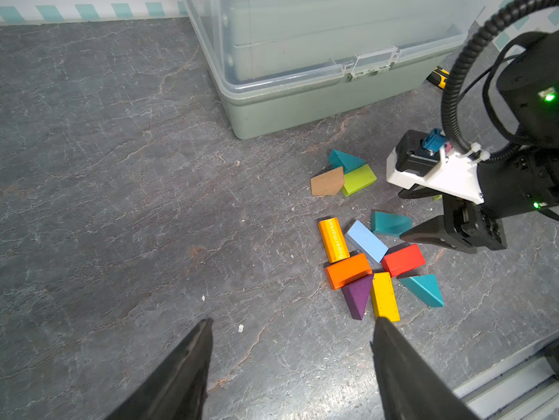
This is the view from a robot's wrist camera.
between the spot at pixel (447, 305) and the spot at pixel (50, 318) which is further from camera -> The spot at pixel (447, 305) is the farther one.
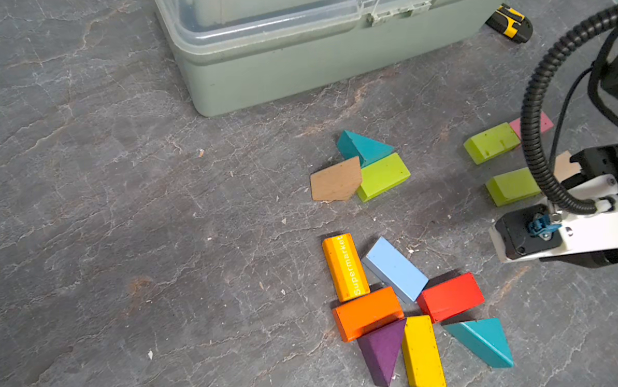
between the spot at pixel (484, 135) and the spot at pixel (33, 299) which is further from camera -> The spot at pixel (484, 135) is the farther one.
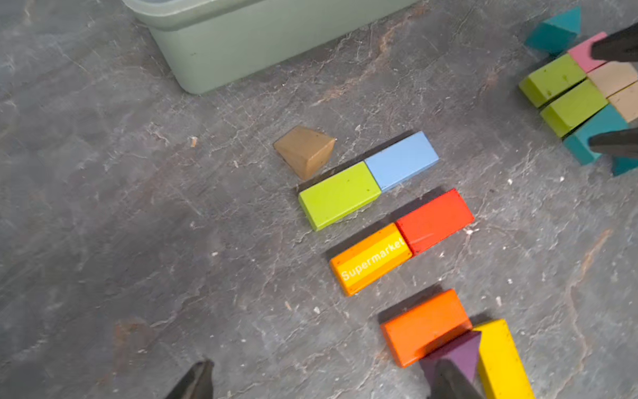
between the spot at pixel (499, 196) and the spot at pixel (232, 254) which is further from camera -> The spot at pixel (499, 196) is the farther one.
